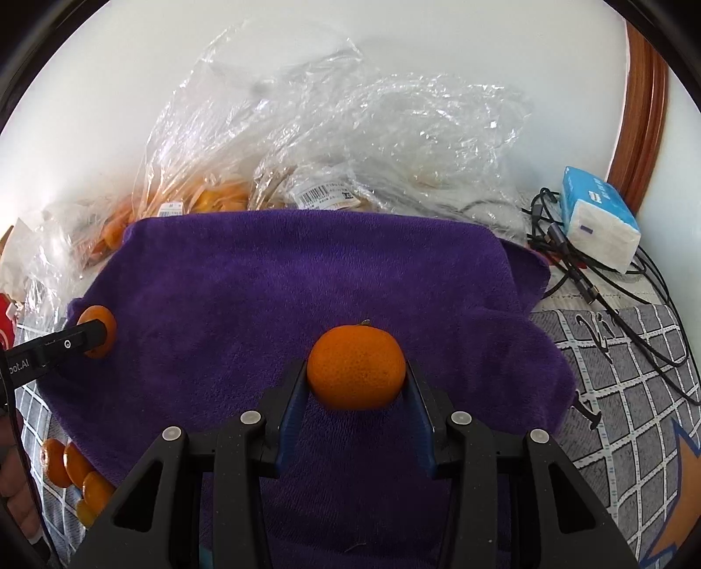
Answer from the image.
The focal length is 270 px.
Could you figure out which of the point at (x=166, y=300) and the point at (x=376, y=406) is farther away? The point at (x=166, y=300)
What's the range from the camera to the point at (x=157, y=144)? About 22.2 centimeters
Which is farther away in this picture, the point at (x=370, y=357) or the point at (x=362, y=205)? The point at (x=362, y=205)
Okay, the point at (x=383, y=223) versus the point at (x=324, y=450): which one's closer to the camera? The point at (x=324, y=450)
So how far is the point at (x=166, y=300) from the point at (x=324, y=450)? About 17.2 centimeters
